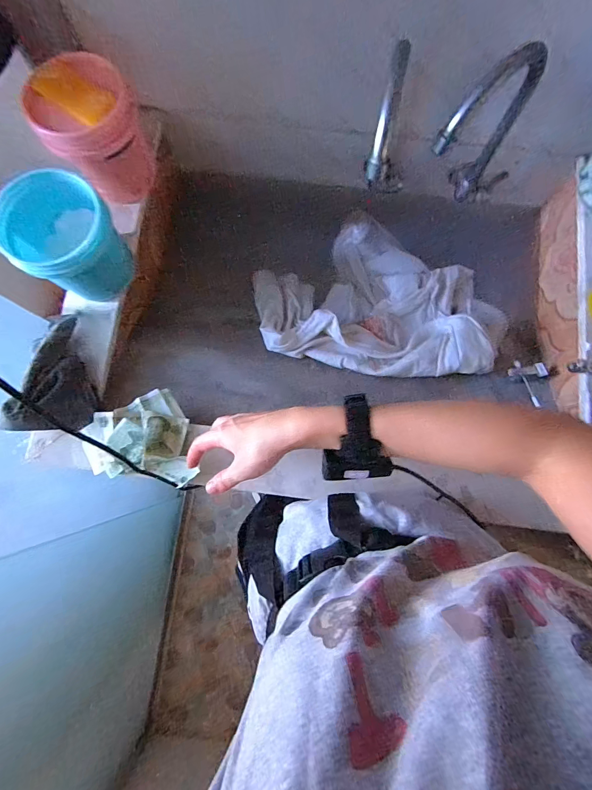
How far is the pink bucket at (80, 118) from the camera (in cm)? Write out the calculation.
Edges: (47, 61), (145, 197)
Physical size ~ 22.5 cm
Apparent size = sqrt((145 - 47)**2 + (197 - 61)**2) = 168 px
Focal length ~ 350 px
Distance = focal length * physical size / apparent size = 350 * 22.5 / 168 = 46.9 cm
